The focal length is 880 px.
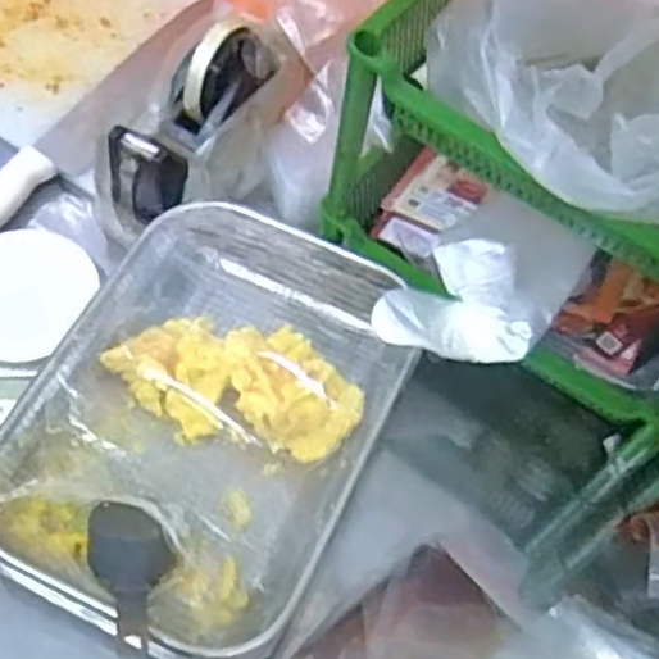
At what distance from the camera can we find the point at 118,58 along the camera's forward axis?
779mm

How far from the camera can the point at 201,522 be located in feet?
1.690

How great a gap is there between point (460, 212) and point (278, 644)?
0.346 metres

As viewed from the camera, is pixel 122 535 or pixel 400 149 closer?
pixel 122 535

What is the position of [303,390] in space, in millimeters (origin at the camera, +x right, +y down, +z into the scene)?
(-18, 40, 578)

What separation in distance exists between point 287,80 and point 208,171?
10.1 centimetres

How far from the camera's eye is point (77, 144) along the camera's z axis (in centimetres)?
73.1

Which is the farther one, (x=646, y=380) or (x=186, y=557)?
(x=646, y=380)

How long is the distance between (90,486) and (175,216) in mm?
214

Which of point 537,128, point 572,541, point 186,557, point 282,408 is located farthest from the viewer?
point 572,541

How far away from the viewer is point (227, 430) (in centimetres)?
60.8

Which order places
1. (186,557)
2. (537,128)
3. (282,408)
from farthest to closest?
(282,408), (186,557), (537,128)

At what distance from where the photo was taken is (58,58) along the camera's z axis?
2.536 ft

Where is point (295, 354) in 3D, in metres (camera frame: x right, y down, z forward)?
(-0.024, 0.018, 0.609)

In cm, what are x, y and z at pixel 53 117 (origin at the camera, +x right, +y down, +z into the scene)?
(-23.4, -17.9, 74.2)

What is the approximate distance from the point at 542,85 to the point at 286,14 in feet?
1.000

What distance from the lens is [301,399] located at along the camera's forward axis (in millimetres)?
578

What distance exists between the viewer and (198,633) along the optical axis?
506mm

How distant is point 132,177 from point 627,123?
1.139 feet

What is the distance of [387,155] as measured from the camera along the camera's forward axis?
689 millimetres

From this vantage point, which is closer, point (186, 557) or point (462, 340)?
point (186, 557)

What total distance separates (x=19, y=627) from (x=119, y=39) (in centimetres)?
51.5

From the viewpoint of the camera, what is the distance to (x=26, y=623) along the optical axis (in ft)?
1.744
